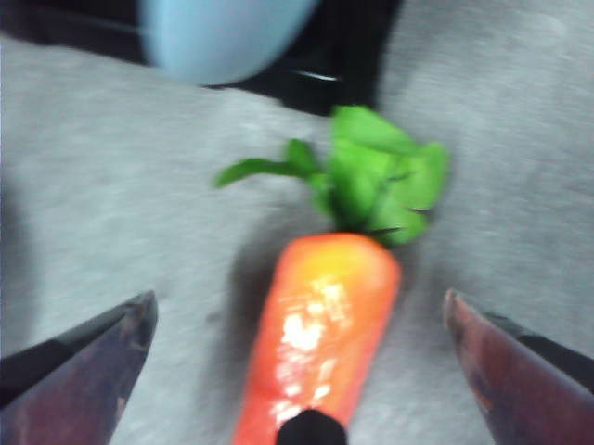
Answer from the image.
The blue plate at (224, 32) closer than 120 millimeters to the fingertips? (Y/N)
Y
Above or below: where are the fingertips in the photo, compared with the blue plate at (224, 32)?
The fingertips appear below the blue plate at (224, 32) in the photo.
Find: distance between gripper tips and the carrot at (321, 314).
The carrot at (321, 314) is 10 millimeters away.
